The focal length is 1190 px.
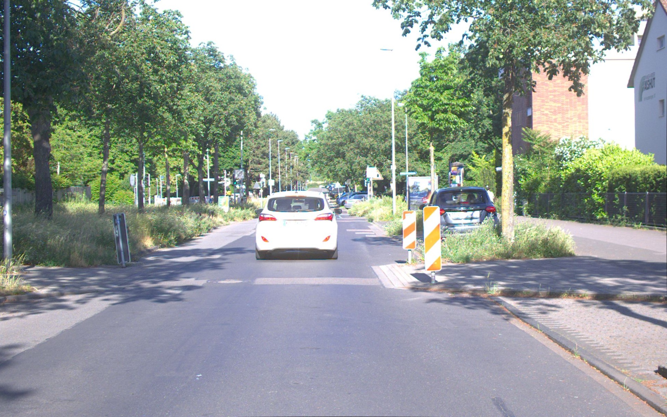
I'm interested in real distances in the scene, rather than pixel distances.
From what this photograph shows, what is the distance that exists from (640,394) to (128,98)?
32.6 m

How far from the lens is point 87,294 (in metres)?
18.0

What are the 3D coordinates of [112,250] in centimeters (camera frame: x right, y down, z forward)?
(-471, 99, 2558)

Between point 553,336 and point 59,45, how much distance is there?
16.1m

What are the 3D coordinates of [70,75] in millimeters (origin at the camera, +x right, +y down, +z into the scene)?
(-5159, -2523, 23551)

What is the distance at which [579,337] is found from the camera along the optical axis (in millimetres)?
12477

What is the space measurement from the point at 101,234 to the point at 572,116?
5192 cm

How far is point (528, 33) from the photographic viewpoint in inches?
874

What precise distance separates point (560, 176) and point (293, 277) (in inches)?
1243

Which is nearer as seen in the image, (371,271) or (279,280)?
(279,280)

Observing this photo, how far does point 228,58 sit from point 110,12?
32.9m

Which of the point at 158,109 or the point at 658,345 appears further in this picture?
the point at 158,109

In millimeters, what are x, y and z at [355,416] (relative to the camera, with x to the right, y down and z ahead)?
(165, 1411, 7970)

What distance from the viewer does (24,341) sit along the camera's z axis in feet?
40.4

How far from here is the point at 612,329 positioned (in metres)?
12.9

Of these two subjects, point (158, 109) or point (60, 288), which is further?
point (158, 109)

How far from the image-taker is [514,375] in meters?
9.83

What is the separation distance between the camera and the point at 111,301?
16523 mm

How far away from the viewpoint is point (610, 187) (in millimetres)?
40513

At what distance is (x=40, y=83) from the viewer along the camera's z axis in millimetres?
23018

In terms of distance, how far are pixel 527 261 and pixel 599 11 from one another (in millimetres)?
4856

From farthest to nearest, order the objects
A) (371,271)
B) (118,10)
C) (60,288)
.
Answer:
(118,10), (371,271), (60,288)

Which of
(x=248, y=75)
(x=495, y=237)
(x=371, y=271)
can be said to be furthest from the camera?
(x=248, y=75)
